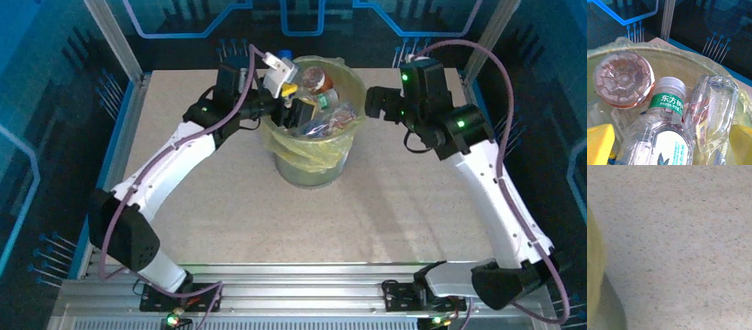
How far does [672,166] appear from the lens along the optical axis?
1.814 feet

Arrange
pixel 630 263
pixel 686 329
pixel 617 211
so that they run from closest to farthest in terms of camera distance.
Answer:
pixel 686 329 < pixel 630 263 < pixel 617 211

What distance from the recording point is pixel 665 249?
0.482m

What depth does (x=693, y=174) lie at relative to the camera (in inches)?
21.33

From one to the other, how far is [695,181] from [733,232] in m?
0.123

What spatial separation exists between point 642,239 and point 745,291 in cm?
18.2

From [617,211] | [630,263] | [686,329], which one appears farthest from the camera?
[617,211]

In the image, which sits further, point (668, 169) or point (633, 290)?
point (668, 169)

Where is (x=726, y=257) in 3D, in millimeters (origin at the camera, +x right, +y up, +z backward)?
(88, -16, -468)

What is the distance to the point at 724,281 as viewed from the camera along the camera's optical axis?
0.452 meters

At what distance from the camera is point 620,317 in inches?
15.17

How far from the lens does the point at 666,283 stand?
45.7 centimetres

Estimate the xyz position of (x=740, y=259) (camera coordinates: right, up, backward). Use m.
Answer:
(0.111, -0.019, -0.465)

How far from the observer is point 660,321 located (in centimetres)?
43.3

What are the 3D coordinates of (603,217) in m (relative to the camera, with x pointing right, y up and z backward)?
(-0.118, 0.054, -0.516)

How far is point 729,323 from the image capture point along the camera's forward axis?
1.395 feet

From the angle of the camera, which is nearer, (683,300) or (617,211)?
(683,300)

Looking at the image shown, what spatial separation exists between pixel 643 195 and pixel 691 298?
8.13 inches

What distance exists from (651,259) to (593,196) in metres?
0.170

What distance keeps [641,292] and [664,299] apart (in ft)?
0.123

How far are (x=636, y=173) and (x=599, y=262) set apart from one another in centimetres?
38.5

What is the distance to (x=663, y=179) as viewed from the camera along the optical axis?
21.33 inches
